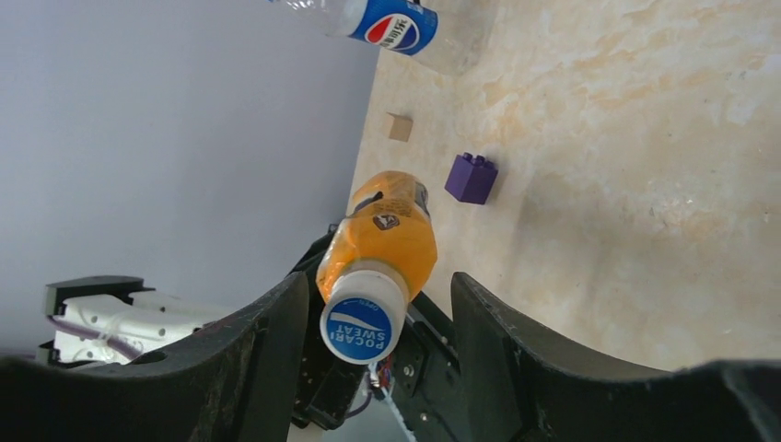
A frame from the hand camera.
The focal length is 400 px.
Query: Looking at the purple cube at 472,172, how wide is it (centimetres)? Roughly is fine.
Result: 4 centimetres
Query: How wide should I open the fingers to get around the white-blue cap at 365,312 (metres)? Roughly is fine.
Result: 0.03 metres
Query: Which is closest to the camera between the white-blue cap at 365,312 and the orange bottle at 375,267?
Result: the white-blue cap
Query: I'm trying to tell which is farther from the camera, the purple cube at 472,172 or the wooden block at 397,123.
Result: the wooden block
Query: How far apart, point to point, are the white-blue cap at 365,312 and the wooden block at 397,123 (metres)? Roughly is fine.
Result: 0.43 metres
